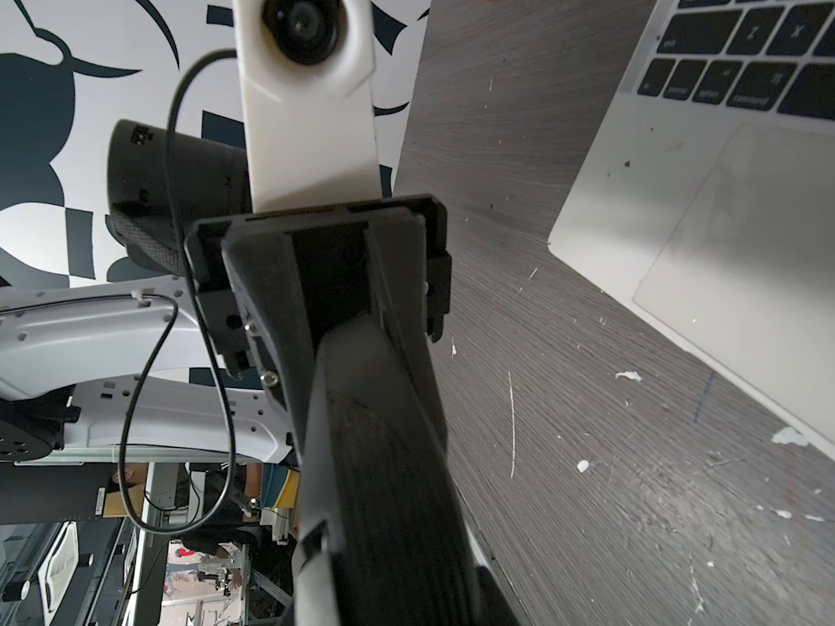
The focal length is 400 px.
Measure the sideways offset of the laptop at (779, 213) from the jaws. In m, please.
0.152 m right.
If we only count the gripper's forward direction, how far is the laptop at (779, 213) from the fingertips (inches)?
4.3 in along the approach axis.
